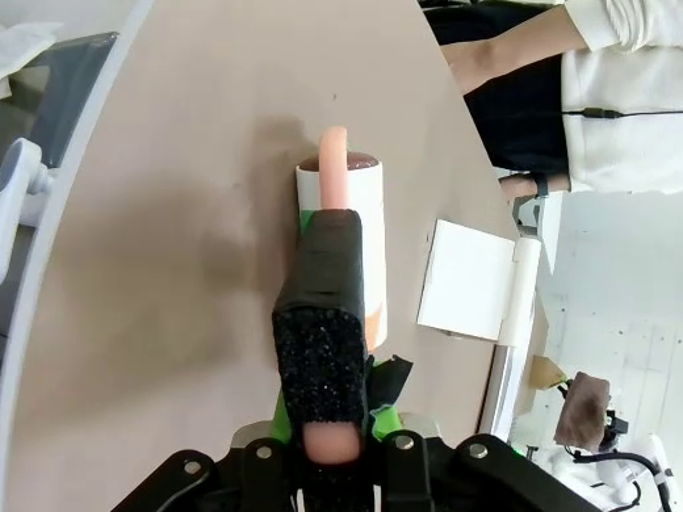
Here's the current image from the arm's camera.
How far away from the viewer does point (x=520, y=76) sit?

~713 mm

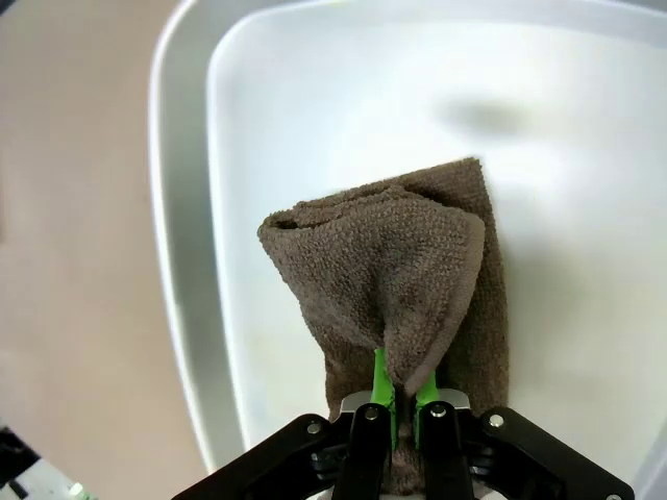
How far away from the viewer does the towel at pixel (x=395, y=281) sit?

~123 mm

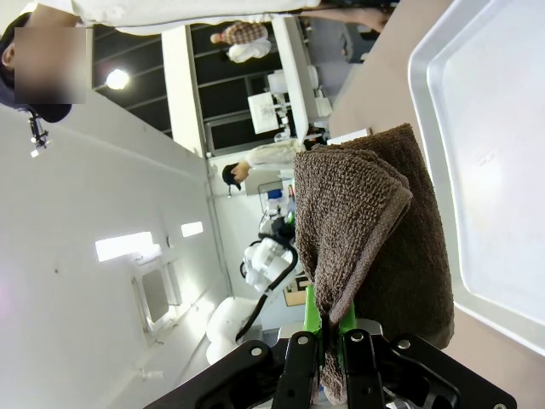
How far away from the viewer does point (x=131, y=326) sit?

~2542 mm

